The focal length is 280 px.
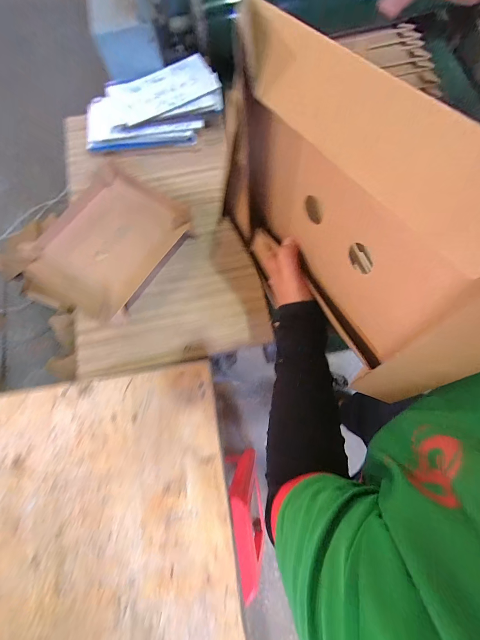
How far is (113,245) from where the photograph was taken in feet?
2.074

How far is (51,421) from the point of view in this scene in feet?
1.757

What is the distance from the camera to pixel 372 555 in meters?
0.142

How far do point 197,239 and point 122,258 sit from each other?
181mm

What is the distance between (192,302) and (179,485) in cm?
35.3

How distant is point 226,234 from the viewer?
643 mm

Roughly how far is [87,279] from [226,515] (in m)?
0.563

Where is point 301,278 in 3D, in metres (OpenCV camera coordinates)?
(0.073, -0.049, 0.327)

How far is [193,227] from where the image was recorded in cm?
64.4

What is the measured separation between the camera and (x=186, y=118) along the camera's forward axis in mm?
668

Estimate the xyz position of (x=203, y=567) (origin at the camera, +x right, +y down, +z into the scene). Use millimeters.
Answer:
(-63, 425, 474)

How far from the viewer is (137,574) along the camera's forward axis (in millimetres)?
471

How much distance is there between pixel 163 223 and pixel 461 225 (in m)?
0.606

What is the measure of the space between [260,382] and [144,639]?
0.910 m

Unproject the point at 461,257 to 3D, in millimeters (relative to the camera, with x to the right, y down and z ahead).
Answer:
(116, -33, 145)

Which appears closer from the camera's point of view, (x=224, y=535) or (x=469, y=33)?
(x=224, y=535)

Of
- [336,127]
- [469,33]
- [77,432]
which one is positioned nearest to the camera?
[336,127]

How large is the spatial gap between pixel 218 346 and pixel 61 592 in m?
0.507

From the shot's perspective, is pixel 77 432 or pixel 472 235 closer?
pixel 472 235

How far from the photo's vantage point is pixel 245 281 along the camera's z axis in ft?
2.034

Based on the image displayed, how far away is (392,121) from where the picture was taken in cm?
15.5

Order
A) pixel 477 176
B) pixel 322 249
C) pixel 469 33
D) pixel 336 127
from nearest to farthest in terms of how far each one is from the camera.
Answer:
pixel 477 176 < pixel 336 127 < pixel 322 249 < pixel 469 33

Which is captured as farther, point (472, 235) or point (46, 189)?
point (46, 189)
